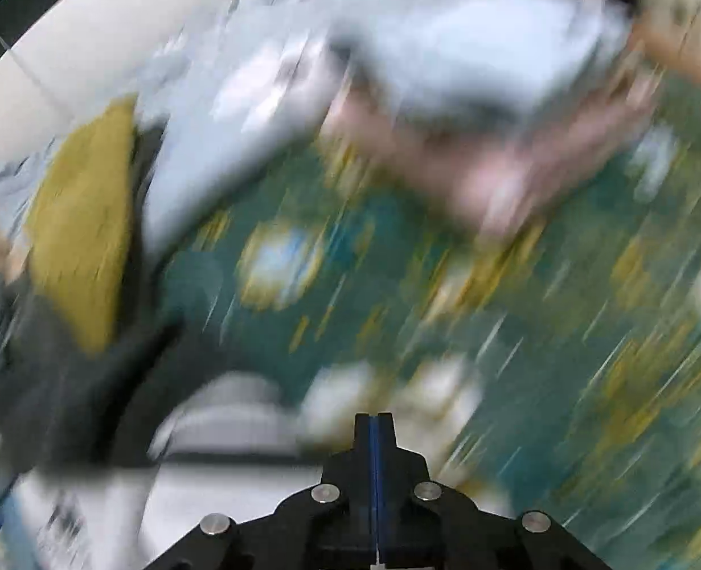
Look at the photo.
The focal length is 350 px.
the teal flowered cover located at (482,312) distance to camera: 22.8 cm
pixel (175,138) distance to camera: 40.2 cm
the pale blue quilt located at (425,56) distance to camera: 18.5 cm
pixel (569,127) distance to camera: 20.4 cm
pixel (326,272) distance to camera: 28.0 cm
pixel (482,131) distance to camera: 19.9 cm
